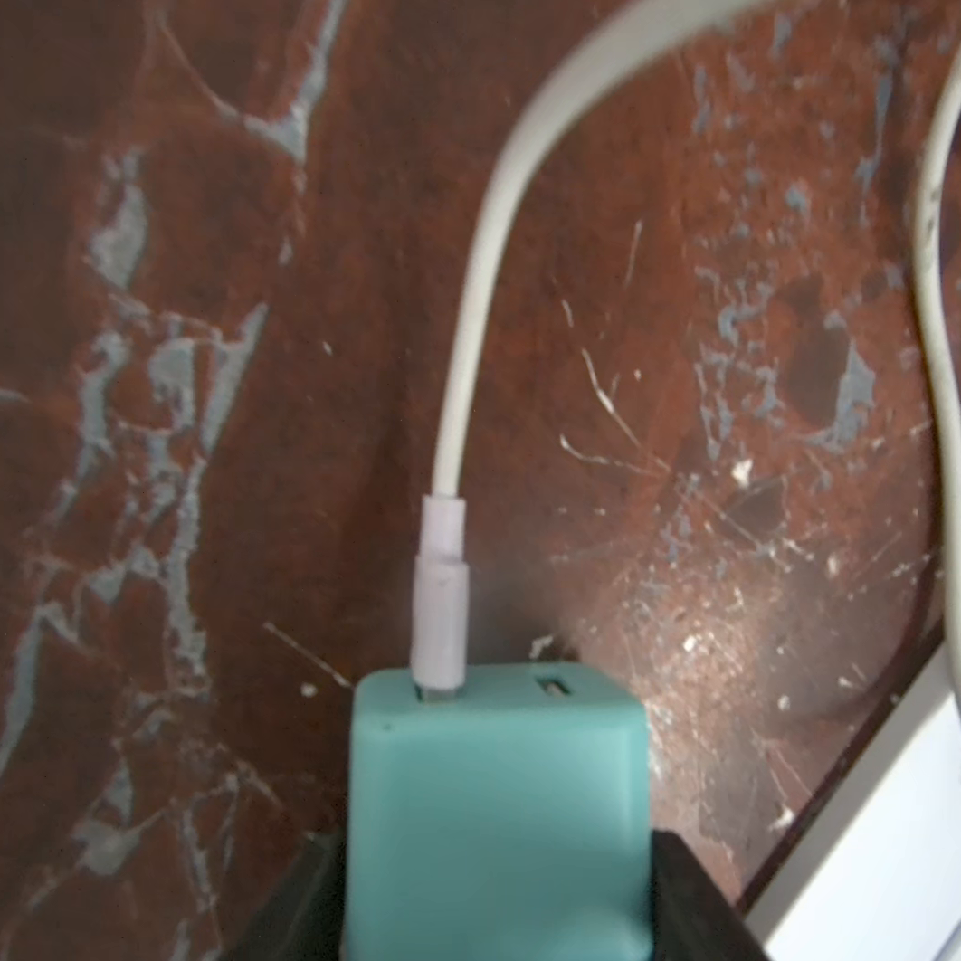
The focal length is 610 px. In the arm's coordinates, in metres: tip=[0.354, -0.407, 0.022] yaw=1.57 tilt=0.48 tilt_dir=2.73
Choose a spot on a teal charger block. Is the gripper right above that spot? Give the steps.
Teal charger block: pixel (499, 842)
Spot straight below the gripper: (493, 864)
Gap right in the image ~ -0.003 m
Gap up in the image ~ 0.013 m
Image right, in the arm's axes = (cos(yaw), sin(yaw)) = (cos(1.57), sin(1.57)) = (0.001, 1.000)
Image up, in the arm's axes = (-sin(yaw), cos(yaw)) = (-1.000, 0.001)
Move = gap right * image right + gap up * image up = -0.003 * (0.001, 1.000) + 0.013 * (-1.000, 0.001) = (-0.013, -0.003) m
Goal = tip + move = (0.354, -0.407) + (-0.013, -0.003) = (0.341, -0.410) m
Length of the move = sqrt((-0.013)**2 + (-0.003)**2) = 0.013 m
Lined up (within 0.02 m)? 0.013 < 0.02, so yes
